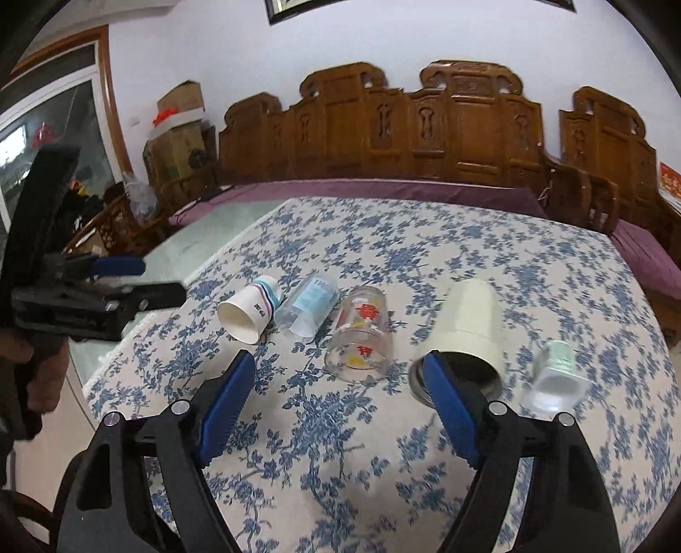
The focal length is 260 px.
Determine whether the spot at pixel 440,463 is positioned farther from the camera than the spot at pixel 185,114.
no
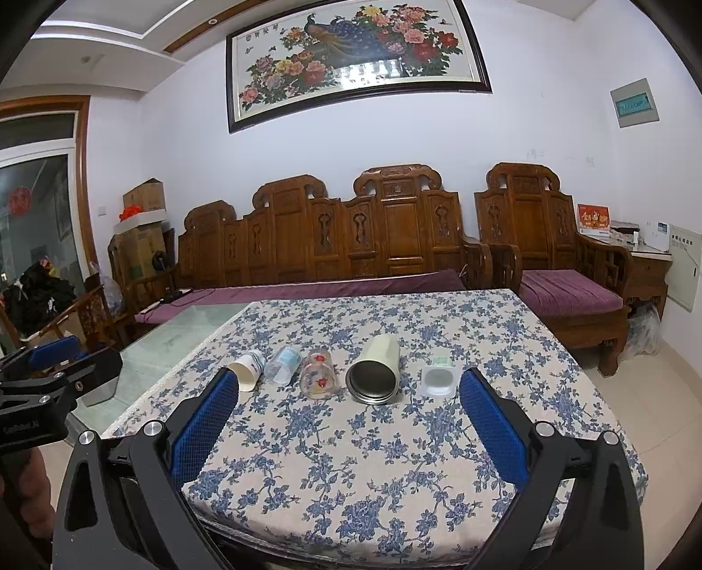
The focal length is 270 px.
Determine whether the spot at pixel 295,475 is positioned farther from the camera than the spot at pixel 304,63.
no
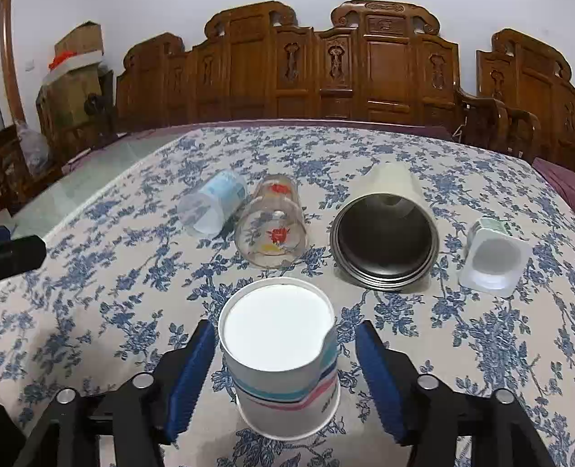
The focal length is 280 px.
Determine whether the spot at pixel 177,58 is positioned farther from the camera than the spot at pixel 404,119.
yes
